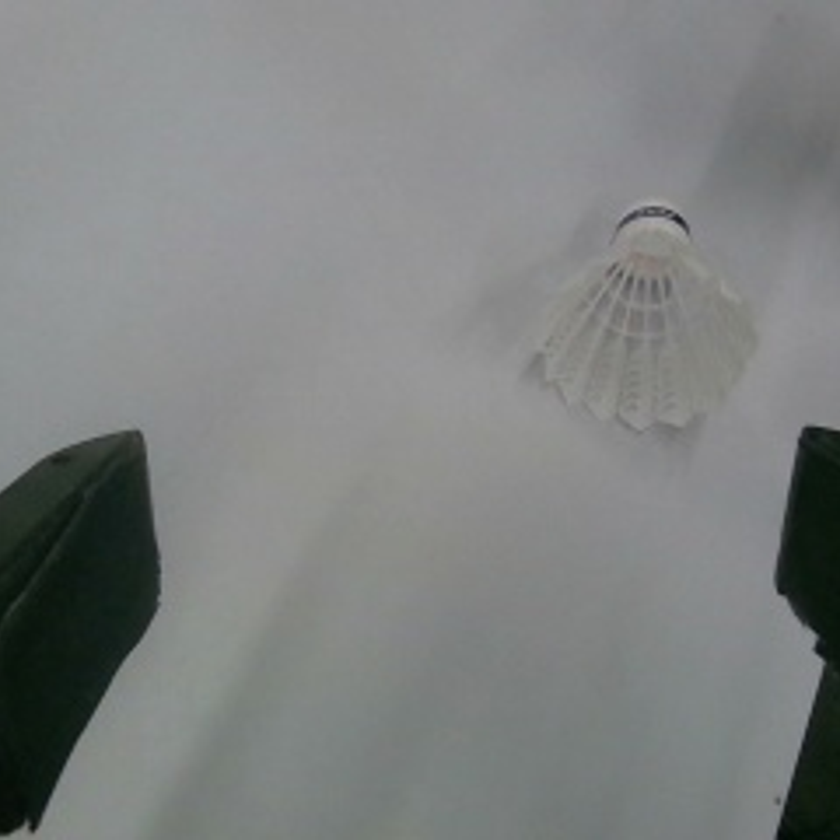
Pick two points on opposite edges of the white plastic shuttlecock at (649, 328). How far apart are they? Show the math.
Real size ≈ 5.9 cm
Edges: (584, 274), (725, 390)
Size in pixels = √((725 - 584)² + (390 - 274)²) = 183 px
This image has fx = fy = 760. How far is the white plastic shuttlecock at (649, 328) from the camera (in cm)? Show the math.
Depth = focal length × real size / size in pixels = 760 × 5.9 / 183 = 24.5 cm
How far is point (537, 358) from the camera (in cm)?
25.2
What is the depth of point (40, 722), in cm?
6.7
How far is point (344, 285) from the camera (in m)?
0.243
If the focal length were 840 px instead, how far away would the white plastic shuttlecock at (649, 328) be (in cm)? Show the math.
Depth = focal length × real size / size in pixels = 840 × 5.9 / 183 = 27.1 cm
